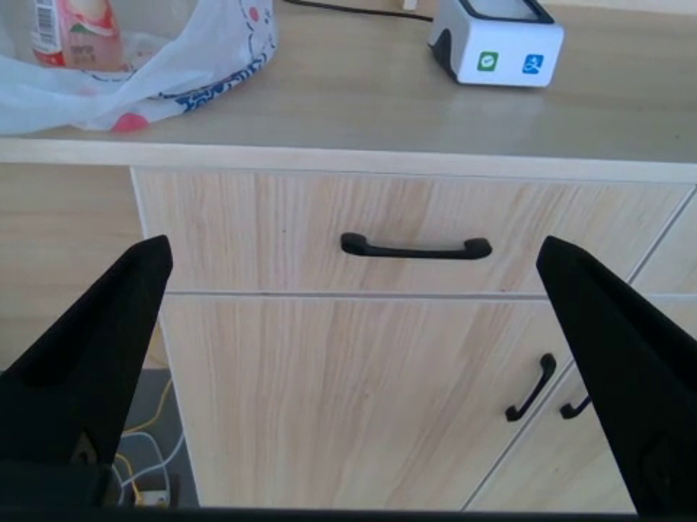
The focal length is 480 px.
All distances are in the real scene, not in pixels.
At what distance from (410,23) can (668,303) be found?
0.42 m

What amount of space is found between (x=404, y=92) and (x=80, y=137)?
0.26 metres

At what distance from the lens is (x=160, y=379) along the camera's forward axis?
118.3cm

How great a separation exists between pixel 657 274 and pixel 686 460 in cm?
44.0

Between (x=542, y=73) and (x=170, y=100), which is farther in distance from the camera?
(x=542, y=73)

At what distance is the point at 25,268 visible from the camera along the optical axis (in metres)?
0.95

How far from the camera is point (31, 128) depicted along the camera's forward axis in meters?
0.28

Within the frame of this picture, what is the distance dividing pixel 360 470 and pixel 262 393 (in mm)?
246

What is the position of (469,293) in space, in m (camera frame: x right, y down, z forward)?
(0.111, 0.031, 0.440)

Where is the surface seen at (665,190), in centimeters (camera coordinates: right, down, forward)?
(24.7, -5.5, 38.3)

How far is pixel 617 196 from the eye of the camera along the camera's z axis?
0.38m

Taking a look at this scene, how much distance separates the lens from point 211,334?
44.1 cm

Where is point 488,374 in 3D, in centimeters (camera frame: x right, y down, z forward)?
(15.7, 12.8, 53.7)

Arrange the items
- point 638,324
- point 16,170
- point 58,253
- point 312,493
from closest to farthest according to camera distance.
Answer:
point 638,324 → point 312,493 → point 16,170 → point 58,253

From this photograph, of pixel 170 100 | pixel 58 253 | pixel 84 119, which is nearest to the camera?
pixel 84 119

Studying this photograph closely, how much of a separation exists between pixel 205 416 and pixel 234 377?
8.8 cm

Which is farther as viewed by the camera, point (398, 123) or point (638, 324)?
point (398, 123)

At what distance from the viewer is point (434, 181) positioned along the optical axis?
13.87 inches

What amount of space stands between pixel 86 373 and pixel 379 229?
12.16 inches

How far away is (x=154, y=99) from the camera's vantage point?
1.086ft

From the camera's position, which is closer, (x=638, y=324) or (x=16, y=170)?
(x=638, y=324)

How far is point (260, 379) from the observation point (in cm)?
50.0

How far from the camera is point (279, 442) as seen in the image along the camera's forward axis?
0.60 m
